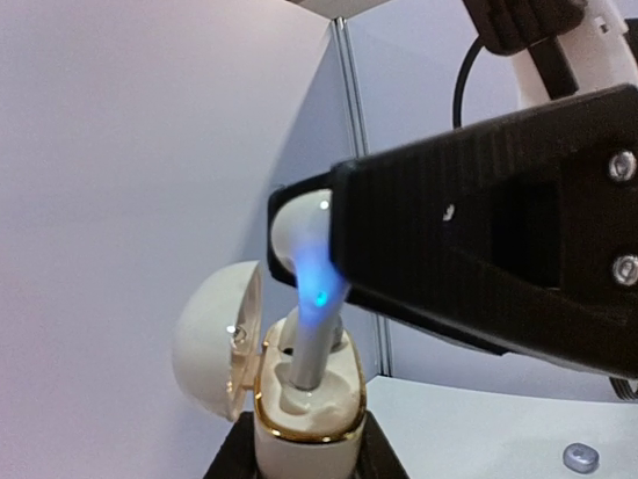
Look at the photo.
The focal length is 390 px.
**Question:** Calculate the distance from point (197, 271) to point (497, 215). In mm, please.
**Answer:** 580 mm.

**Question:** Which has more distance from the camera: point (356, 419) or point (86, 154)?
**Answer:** Point (86, 154).

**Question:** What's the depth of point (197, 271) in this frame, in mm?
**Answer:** 619 mm.

